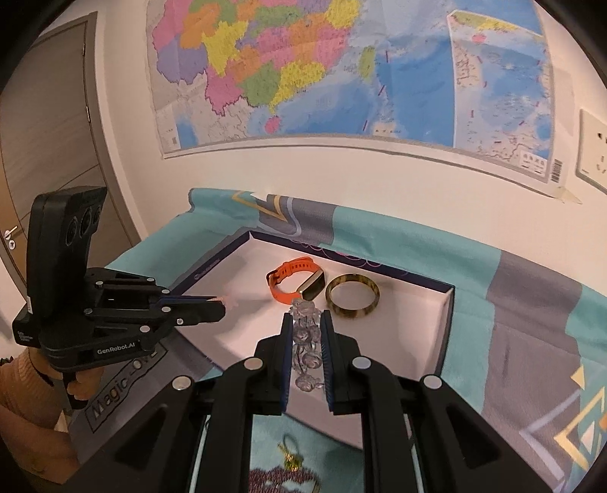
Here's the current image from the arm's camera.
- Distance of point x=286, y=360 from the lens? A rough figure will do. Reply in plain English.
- Measured from the camera, point x=286, y=360 is 9 centimeters away.
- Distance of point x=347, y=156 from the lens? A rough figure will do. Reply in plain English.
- Measured from the camera, point x=347, y=156 is 30 centimeters away.
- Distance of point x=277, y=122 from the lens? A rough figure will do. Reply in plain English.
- Measured from the camera, point x=277, y=122 is 33 centimeters away.
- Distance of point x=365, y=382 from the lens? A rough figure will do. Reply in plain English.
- Measured from the camera, point x=365, y=382 is 7 centimeters away.
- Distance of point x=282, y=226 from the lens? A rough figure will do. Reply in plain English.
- Measured from the camera, point x=282, y=226 is 43 centimeters away.
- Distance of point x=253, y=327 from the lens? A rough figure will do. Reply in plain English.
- Measured from the camera, point x=253, y=327 is 25 centimeters away.
